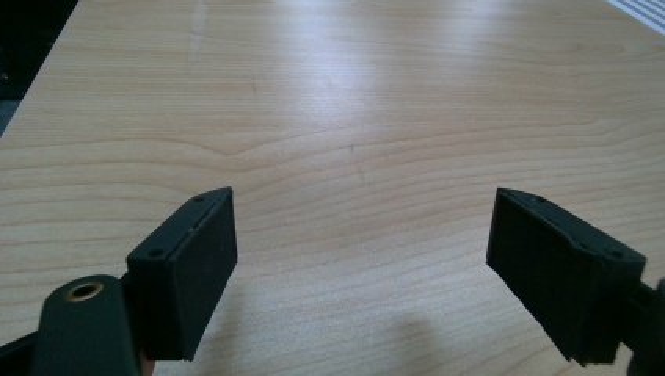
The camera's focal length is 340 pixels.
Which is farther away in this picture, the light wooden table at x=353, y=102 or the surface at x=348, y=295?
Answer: The light wooden table at x=353, y=102
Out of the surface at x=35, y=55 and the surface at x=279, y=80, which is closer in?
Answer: The surface at x=279, y=80
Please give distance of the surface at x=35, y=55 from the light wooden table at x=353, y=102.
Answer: 138 cm
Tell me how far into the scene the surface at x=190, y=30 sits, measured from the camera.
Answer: 22 cm
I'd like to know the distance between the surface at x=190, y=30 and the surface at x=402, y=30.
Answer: 15 cm
